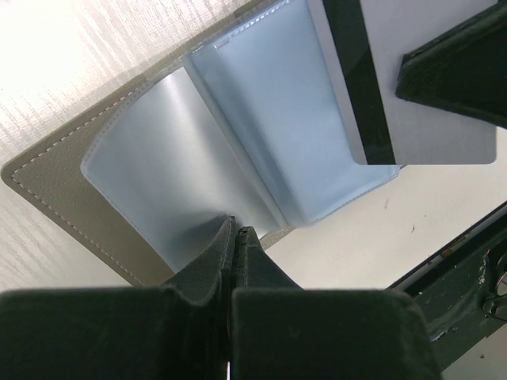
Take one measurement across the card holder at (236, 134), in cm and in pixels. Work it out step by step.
Physical size ≈ 10.3 cm
Opposite edges: (119, 211), (333, 91)
Size in the image = sqrt((333 - 119)^2 + (211 - 91)^2) = 245 px
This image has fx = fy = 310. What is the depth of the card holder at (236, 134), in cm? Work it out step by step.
Distance = focal length * physical size / size in the image = 310 * 10.3 / 245 = 13.0 cm
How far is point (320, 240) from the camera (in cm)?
18.2
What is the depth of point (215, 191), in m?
0.14
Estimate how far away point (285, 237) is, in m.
0.17
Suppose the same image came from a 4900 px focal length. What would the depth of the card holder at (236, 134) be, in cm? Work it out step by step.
Distance = focal length * physical size / size in the image = 4900 * 10.3 / 245 = 206.0 cm
